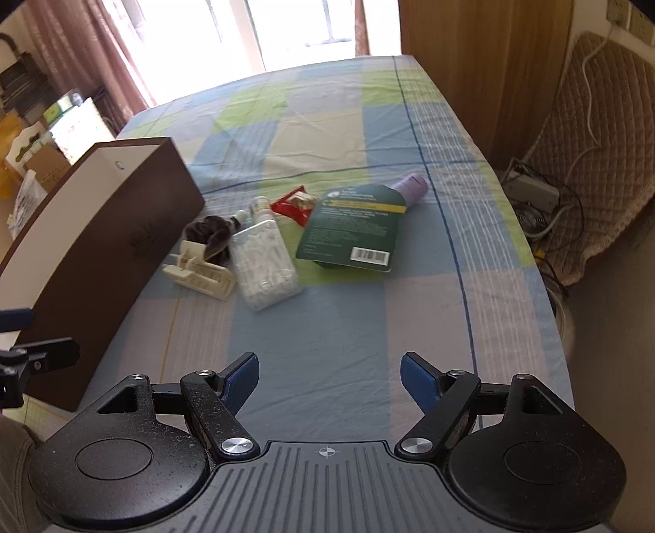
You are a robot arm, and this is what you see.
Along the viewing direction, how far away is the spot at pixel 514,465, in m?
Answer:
0.044 meters
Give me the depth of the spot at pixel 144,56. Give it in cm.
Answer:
117.8 centimeters
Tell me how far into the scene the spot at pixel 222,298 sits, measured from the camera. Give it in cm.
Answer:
30.9 centimeters
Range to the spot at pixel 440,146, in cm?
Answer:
38.5 centimeters
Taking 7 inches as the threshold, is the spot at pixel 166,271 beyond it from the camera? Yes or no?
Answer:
yes
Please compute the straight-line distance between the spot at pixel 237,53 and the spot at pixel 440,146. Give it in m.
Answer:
1.756 meters
